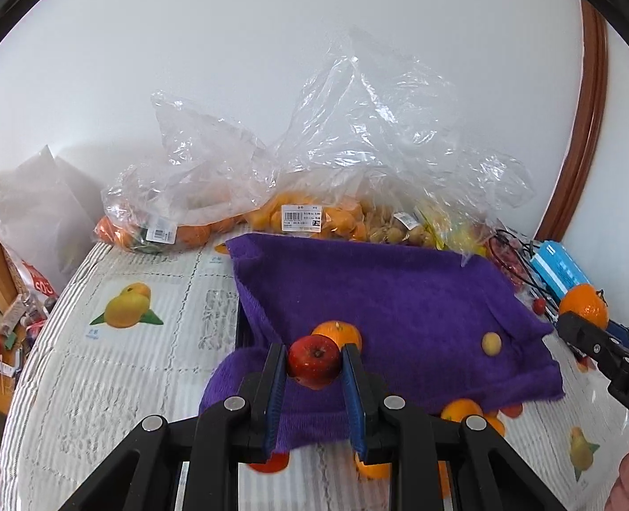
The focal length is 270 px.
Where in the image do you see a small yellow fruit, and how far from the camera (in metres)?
(492,342), 0.237 metres

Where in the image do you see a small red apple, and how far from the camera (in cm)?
[315,360], 10.4 cm

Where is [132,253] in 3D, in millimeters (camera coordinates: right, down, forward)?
(-243, -8, 308)

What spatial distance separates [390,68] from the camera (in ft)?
0.925

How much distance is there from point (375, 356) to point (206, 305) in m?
0.172

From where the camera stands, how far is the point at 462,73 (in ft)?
1.165

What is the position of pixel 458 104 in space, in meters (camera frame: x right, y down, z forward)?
(0.258, -0.281, 0.389)

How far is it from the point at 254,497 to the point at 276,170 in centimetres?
27.4

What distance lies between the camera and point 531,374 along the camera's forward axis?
184mm

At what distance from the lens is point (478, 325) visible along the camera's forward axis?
27.8 cm

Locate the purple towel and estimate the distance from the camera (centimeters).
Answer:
[406,293], 31.1 centimeters

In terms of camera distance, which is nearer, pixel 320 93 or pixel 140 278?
pixel 320 93

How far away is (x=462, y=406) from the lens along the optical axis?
0.148 metres

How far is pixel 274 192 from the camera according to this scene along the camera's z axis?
0.256 m

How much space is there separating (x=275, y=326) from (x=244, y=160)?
0.161 metres

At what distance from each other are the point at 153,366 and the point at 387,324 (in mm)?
227

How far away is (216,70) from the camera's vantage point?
1.092ft

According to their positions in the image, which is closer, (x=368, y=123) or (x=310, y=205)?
(x=368, y=123)

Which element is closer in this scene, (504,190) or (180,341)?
(180,341)

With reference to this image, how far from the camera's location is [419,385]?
0.209 m
